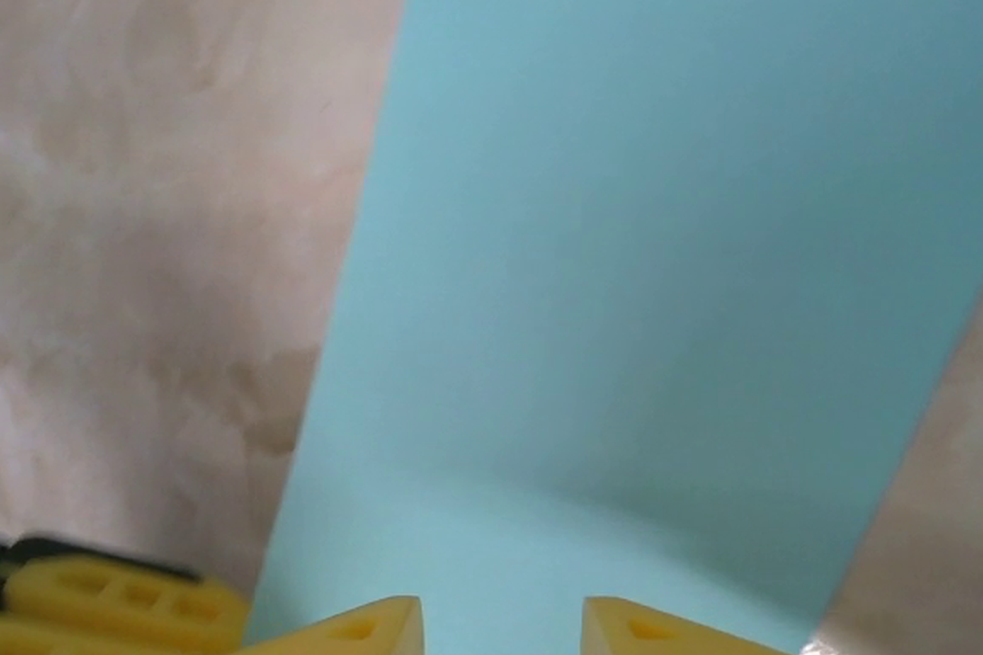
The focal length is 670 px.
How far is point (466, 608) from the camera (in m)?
0.133
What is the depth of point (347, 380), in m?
0.141
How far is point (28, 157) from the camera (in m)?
0.198
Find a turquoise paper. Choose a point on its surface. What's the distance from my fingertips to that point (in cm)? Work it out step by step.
Where the fingertips would meet: at (505, 627), depth ≈ 9.3 cm
Turquoise paper: at (691, 206), depth ≈ 9.9 cm
Ahead = object depth − fingertip depth = 9.9 − 9.3 = 0.6 cm
Right of the fingertips ≈ 2.8 cm
Down from the fingertips ≈ -6.0 cm
Straight-line distance = √(ahead² + right² + down²) = √(0.6² + 2.8² + (-6.0)²) = 6.6 cm
